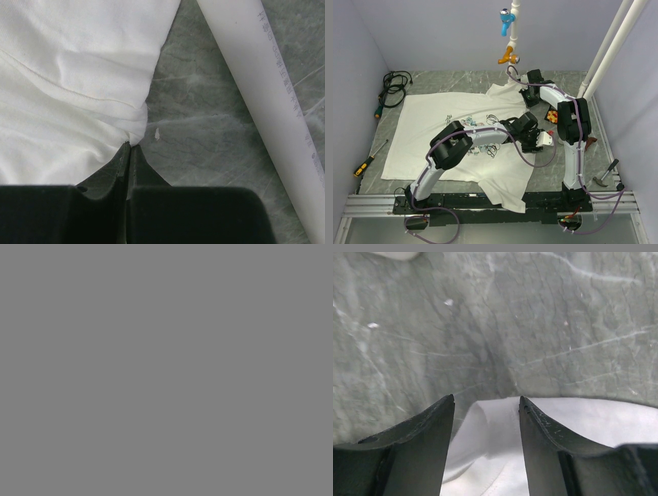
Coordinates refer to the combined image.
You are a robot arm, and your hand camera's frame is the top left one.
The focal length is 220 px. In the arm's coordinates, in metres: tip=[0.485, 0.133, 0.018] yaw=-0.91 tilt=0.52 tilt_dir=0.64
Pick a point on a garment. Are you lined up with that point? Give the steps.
Garment: at (22, 77)
Going straight down, the gripper lands at: (131, 145)
Error right in the image ~ -0.067 m
Error up in the image ~ 0.048 m
Image right, in the arm's axes = (cos(yaw), sin(yaw)) = (cos(-0.91), sin(-0.91)) = (0.614, -0.790)
Image up, in the arm's axes = (-sin(yaw), cos(yaw)) = (0.790, 0.614)
Move = error right * image right + error up * image up = -0.067 * (0.614, -0.790) + 0.048 * (0.790, 0.614) = (-0.003, 0.082) m
New position = tip + move = (0.485, 0.133) + (-0.003, 0.082) = (0.482, 0.215) m
Distance to move = sqrt((-0.003)**2 + 0.082**2) = 0.082 m
Lined up (within 0.02 m)? 0.082 >= 0.02, so no
